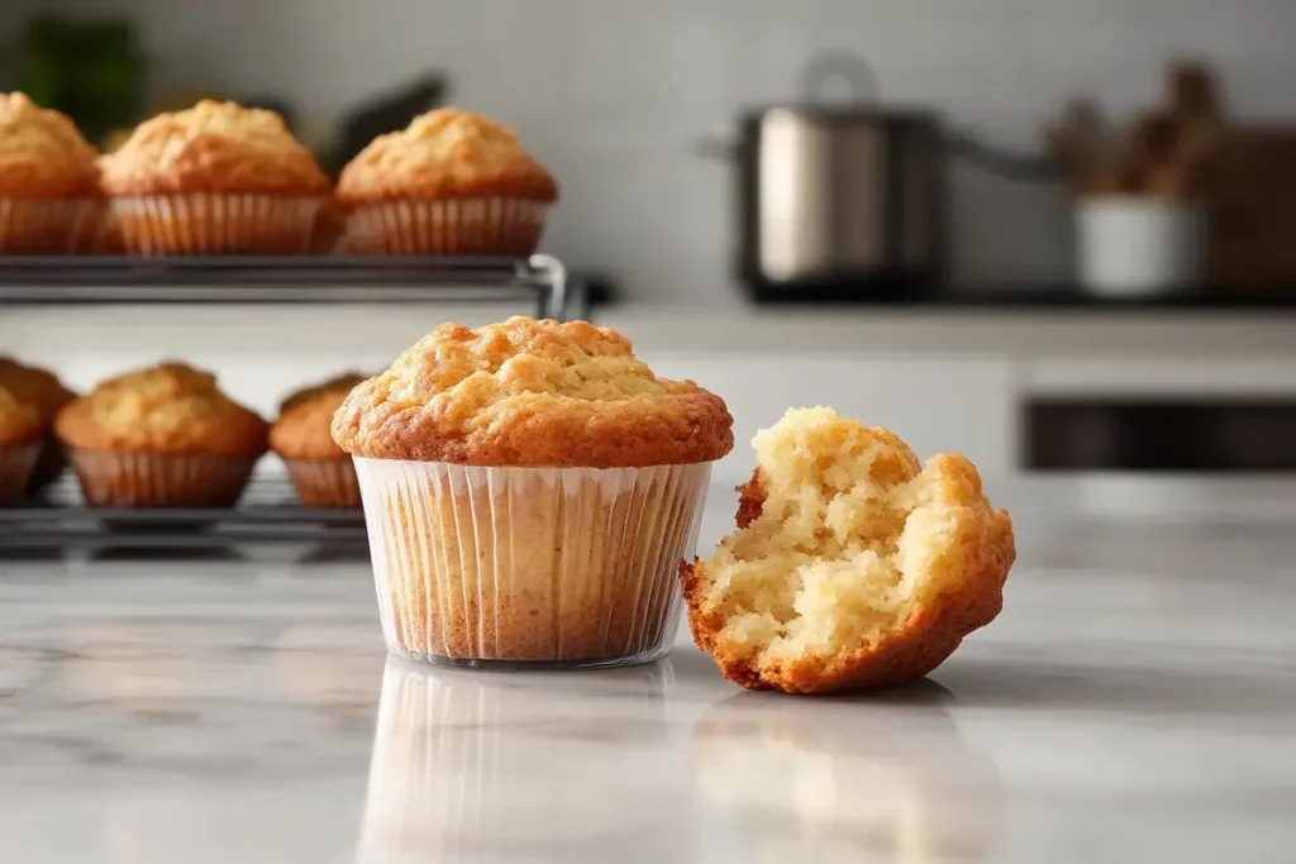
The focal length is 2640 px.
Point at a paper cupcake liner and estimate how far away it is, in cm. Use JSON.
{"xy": [529, 558], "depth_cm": 52.7}
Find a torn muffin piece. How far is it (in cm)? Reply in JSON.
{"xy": [847, 561], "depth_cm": 51.7}
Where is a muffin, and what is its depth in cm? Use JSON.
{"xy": [532, 492], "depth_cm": 52.4}
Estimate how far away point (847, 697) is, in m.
0.501
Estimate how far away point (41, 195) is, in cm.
71.3
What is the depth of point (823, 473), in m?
0.533
